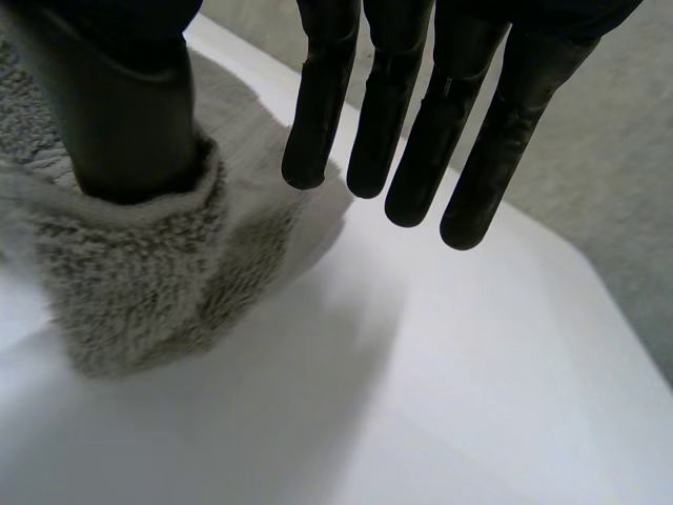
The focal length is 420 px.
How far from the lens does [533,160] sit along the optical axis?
62.1cm

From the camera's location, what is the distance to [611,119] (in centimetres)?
57.3

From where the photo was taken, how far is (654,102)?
551 millimetres

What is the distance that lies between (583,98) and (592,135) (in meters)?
0.054

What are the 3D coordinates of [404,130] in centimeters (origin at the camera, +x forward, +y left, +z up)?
(65.5, -11.3, 18.7)

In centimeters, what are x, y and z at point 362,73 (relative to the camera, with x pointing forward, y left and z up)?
(63.8, -4.6, 27.2)

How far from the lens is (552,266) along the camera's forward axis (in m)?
0.504

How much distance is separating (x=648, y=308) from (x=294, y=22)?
72.3 centimetres

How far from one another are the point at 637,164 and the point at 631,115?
0.235 feet

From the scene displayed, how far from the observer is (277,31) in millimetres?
651

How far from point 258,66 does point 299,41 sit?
0.097 metres

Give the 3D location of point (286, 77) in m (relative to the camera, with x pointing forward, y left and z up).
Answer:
(0.623, 0.070, 0.259)

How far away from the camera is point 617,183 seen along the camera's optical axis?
603 mm

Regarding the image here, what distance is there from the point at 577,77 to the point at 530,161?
12.5 centimetres

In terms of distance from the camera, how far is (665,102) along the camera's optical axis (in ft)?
1.800

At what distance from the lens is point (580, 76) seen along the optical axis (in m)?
0.561

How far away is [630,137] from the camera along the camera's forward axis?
575 millimetres

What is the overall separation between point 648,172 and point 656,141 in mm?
43
